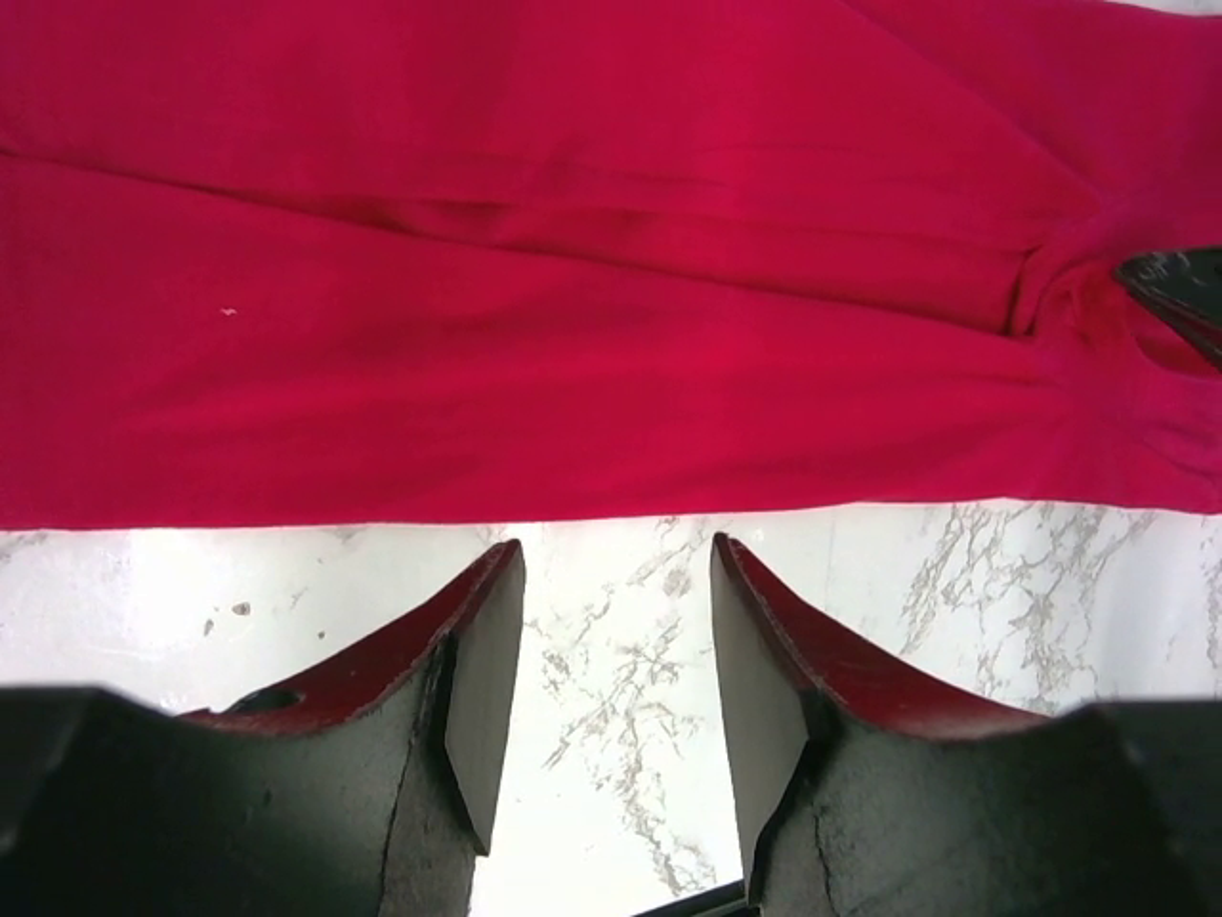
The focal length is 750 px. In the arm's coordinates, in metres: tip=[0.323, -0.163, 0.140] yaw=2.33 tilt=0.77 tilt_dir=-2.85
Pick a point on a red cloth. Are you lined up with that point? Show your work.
Red cloth: at (358, 258)
Where the gripper would land, going straight down: (474, 445)
Offset right in the picture ≈ -0.034 m
Offset up in the picture ≈ 0.063 m
Picture right, in the arm's axes = (cos(yaw), sin(yaw)) = (cos(2.33), sin(2.33)) = (-0.688, 0.725)
Picture up, in the arm's axes = (-sin(yaw), cos(yaw)) = (-0.725, -0.688)
Move = offset right × picture right + offset up × picture up = -0.034 × (-0.688, 0.725) + 0.063 × (-0.725, -0.688) = (-0.022, -0.068) m
Goal = tip + move = (0.323, -0.163) + (-0.022, -0.068) = (0.301, -0.231) m
Length of the move = √((-0.022)² + (-0.068)²) = 0.071 m
Lined up (within 0.02 m)? 0.071 ≥ 0.02, so no
